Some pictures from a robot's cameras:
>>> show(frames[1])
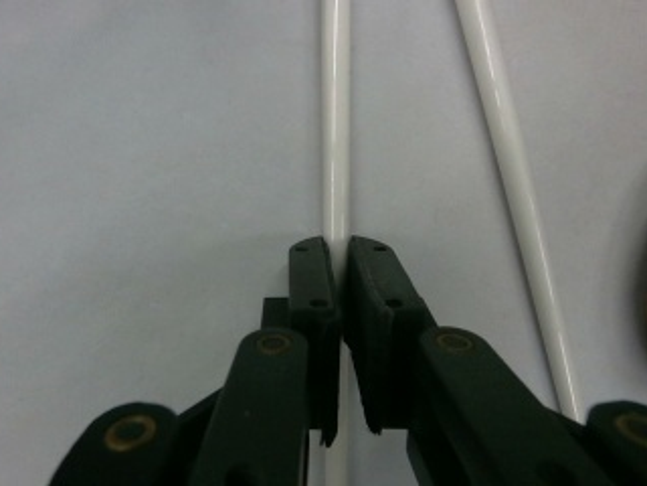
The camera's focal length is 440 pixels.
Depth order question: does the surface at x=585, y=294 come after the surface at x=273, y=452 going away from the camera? yes
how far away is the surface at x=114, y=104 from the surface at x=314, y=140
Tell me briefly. I'd say 1.9 inches.
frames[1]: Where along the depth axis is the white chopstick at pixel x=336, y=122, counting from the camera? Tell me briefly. Estimated at 4.2 inches.
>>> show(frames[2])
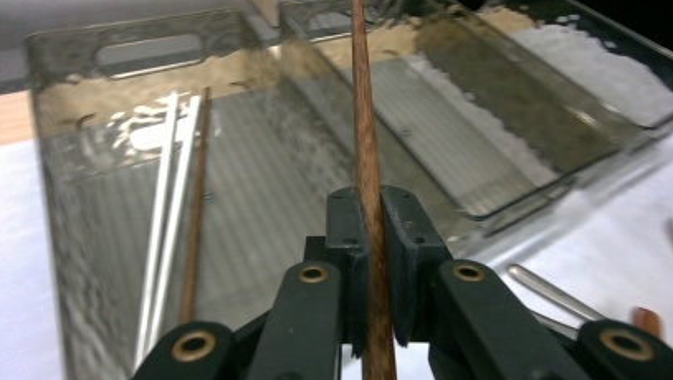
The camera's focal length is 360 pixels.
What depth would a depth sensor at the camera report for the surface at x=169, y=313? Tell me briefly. About 8.4 inches from the camera.
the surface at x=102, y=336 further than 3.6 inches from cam yes
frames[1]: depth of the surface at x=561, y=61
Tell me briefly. I'd say 4.4 inches.
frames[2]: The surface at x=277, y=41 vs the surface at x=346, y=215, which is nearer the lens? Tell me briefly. I'd say the surface at x=346, y=215.
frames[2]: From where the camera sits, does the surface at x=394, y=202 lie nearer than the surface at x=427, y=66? yes
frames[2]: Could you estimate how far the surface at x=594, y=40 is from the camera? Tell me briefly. 15.9 inches or so.
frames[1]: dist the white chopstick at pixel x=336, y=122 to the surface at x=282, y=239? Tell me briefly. My estimate is 1.2 inches.
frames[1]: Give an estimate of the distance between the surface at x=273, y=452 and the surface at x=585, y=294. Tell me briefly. Somewhere around 4.0 inches.
